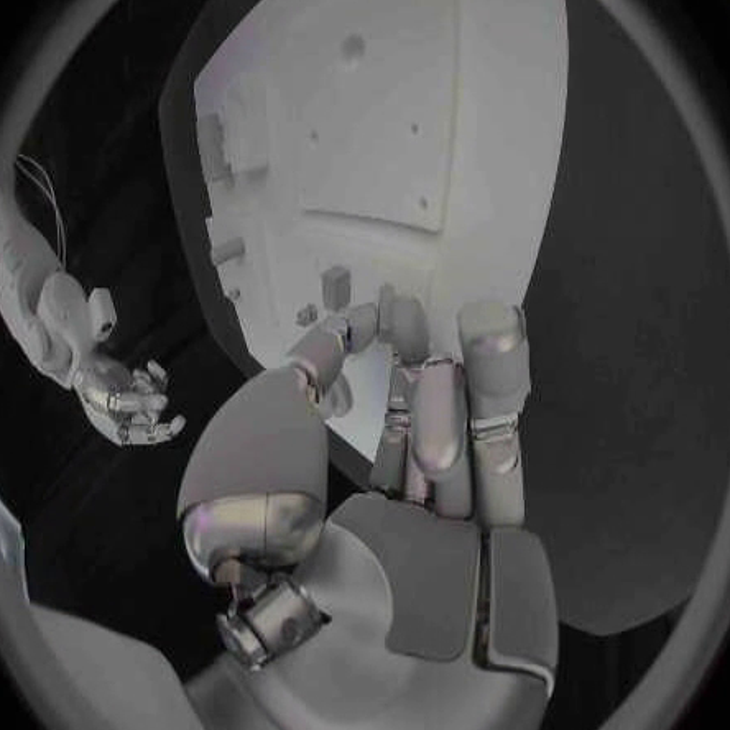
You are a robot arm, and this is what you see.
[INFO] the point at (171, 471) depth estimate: 74.5 cm
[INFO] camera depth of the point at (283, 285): 21.7 cm
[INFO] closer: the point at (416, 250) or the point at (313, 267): the point at (416, 250)
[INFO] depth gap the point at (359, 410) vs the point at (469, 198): 14.6 cm
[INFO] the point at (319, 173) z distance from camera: 12.3 cm
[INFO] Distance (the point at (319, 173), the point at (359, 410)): 18.0 cm
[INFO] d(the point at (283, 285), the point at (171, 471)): 106.4 cm
